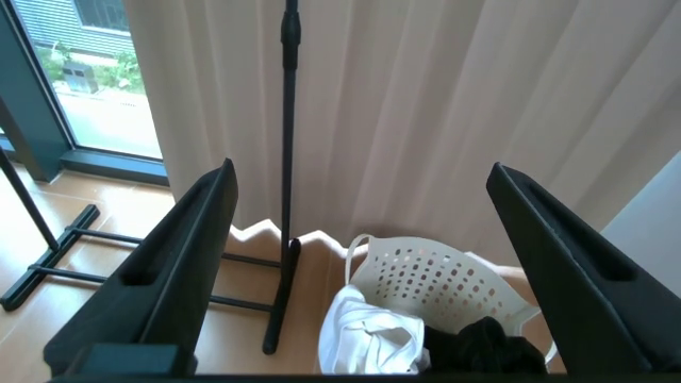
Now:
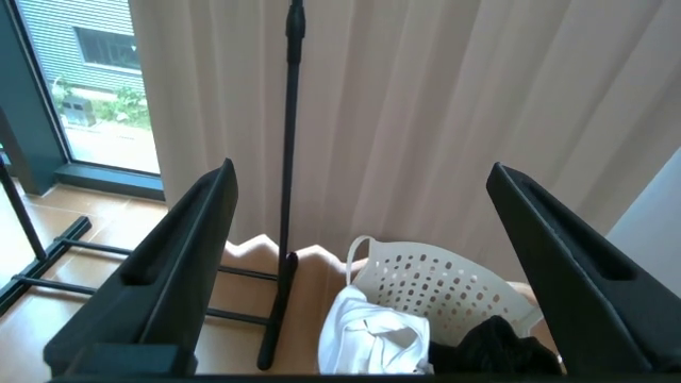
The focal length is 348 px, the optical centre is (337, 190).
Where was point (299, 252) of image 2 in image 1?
[302, 238]
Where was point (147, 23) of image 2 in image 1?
[143, 20]
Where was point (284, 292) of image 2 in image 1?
[287, 279]
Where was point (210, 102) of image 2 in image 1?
[209, 96]
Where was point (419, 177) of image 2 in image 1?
[420, 170]
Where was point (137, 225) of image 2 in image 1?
[143, 211]
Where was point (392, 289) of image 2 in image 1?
[391, 279]
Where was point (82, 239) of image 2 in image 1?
[91, 228]
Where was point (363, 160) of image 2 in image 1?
[364, 153]
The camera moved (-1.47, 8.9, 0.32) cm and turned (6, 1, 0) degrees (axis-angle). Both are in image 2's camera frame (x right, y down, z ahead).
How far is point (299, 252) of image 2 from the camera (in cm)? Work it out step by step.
Same point in image 1: (302, 238)
Lens distortion: small
Corrected for the turn = (302, 238) rotated by (-6, -1, 0) degrees = (295, 276)
Parallax in y = 276 - 252 = 24 px
Pixels from centre = 276 - 190 = 86 px
Depth = (focal length × move down - pixels from centre × move ahead) / parallax = (348 × 8.9 - 86 × 0.32) / 24 = (3097.2 - 27.52) / 24 = 3069.68 / 24 = 127.9 cm
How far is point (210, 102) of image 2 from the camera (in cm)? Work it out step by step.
Same point in image 1: (209, 96)
Lens distortion: small
Corrected for the turn = (209, 96) rotated by (-6, -1, 0) degrees = (205, 134)
Parallax in y = 134 - 102 = 32 px
Pixels from centre = 134 - 190 = -56 px
Depth = (focal length × move down - pixels from centre × move ahead) / parallax = (348 × 8.9 - (-56) × 0.32) / 32 = (3097.2 - (-17.92)) / 32 = 3115.12 / 32 = 97.3 cm
